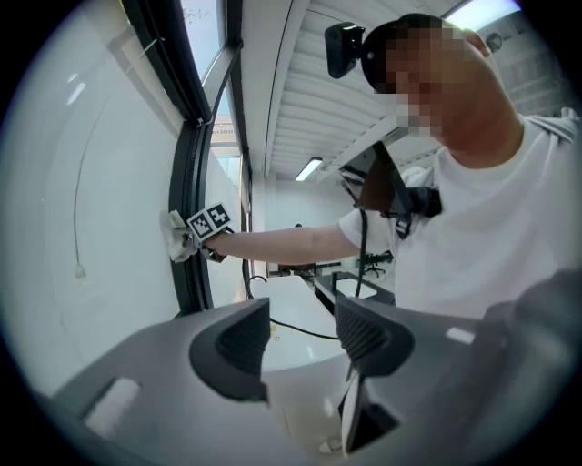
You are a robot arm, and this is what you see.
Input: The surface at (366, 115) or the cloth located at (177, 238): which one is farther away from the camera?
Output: The surface at (366, 115).
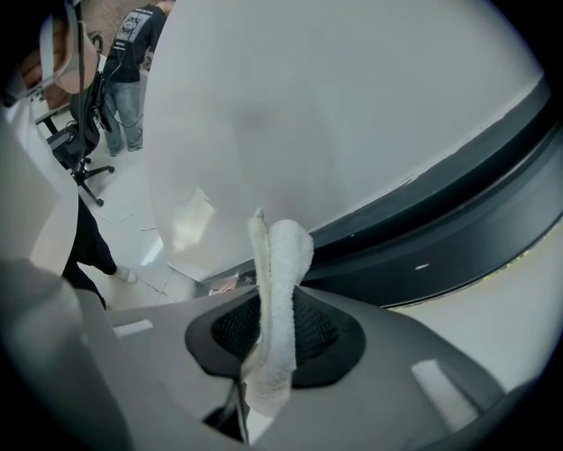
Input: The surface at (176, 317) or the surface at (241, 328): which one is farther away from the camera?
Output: The surface at (241, 328).
